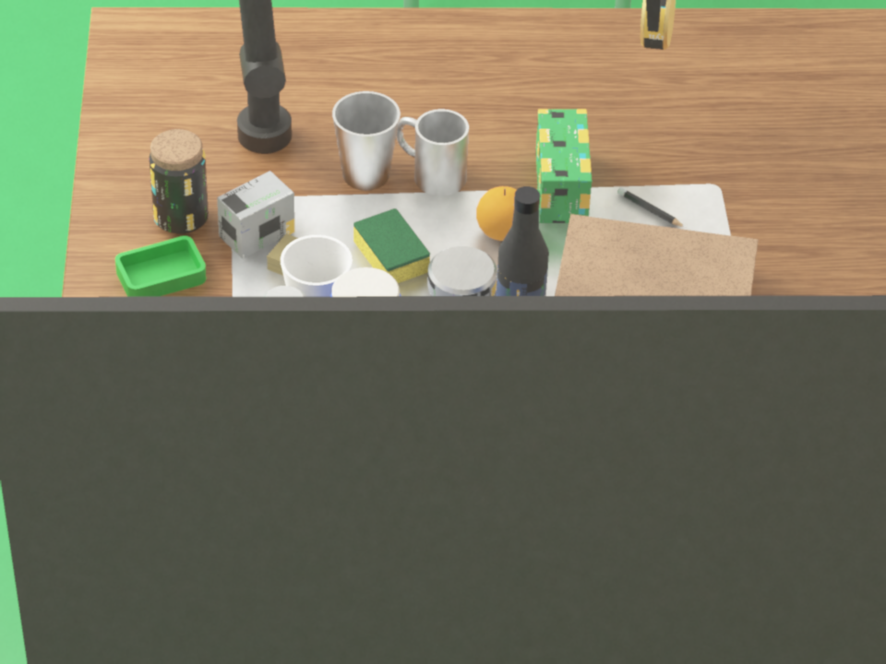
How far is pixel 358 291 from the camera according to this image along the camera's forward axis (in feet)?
10.315

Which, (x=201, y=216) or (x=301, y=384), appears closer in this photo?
(x=301, y=384)

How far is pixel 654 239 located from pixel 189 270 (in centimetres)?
57.8

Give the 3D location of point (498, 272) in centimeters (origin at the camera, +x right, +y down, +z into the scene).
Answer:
(6.6, -7.1, 318.6)

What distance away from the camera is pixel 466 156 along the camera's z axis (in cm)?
342.4

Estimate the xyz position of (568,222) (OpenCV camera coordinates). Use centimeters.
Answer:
(16.0, -13.9, 340.9)

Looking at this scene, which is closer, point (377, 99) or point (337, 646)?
point (337, 646)

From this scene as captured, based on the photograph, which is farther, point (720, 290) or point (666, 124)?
point (666, 124)

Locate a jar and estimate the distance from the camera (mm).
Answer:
(178, 182), 3311 mm

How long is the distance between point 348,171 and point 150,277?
297mm

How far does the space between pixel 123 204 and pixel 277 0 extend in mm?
1551

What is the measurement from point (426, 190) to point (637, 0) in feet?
5.214

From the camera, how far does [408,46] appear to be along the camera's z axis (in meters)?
3.648

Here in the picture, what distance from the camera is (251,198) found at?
10.922 ft

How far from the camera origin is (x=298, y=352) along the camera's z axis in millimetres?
2670

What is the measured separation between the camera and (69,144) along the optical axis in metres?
4.615

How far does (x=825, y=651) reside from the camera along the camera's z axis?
3045mm

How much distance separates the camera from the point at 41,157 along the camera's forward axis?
15.061 feet

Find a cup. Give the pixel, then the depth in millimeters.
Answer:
(365, 137), 3364 millimeters
